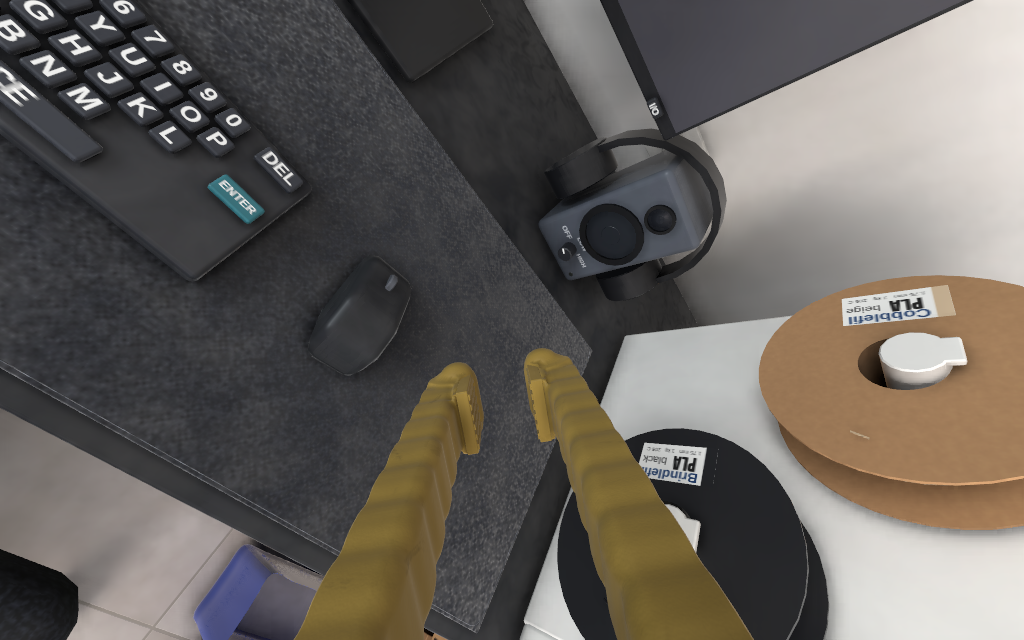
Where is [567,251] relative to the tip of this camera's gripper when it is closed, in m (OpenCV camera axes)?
(0.075, -0.128, 0.283)

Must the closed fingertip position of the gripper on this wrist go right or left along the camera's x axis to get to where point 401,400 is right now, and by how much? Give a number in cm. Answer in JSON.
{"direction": "left", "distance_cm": 9.5}

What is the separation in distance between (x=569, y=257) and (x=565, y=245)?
0.64 inches

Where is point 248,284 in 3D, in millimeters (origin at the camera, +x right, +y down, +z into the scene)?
(-190, -26, 292)

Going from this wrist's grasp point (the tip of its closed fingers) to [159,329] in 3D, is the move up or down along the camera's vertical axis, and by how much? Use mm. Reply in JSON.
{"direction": "up", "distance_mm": 35}

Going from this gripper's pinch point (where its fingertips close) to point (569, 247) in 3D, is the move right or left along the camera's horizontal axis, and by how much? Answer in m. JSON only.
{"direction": "right", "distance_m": 0.078}

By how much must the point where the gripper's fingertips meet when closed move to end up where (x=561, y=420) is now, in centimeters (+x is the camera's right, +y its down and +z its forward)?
(2.4, -0.2, -7.3)

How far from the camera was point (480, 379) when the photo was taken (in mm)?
434

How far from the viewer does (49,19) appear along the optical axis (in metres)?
0.223

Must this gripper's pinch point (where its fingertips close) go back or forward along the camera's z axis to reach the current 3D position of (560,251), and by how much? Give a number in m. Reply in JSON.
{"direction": "forward", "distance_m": 0.289}

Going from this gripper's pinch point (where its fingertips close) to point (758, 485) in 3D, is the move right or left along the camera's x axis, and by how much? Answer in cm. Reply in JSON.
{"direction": "right", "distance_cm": 19.8}

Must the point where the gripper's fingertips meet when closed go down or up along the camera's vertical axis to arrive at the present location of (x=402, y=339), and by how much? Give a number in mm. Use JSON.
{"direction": "up", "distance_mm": 23}

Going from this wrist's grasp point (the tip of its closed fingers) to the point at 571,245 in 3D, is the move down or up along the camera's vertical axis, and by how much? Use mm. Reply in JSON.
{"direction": "up", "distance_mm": 137}

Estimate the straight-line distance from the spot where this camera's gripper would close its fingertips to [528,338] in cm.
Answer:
26.8

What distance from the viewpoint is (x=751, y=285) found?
798 mm

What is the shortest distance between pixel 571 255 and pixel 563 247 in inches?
0.57

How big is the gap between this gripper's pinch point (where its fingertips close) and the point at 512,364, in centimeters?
24.1

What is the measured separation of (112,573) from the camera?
0.727m

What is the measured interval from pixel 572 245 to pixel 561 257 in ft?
0.067

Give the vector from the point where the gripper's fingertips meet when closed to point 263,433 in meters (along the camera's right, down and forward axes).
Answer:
(-0.171, 0.039, 0.057)
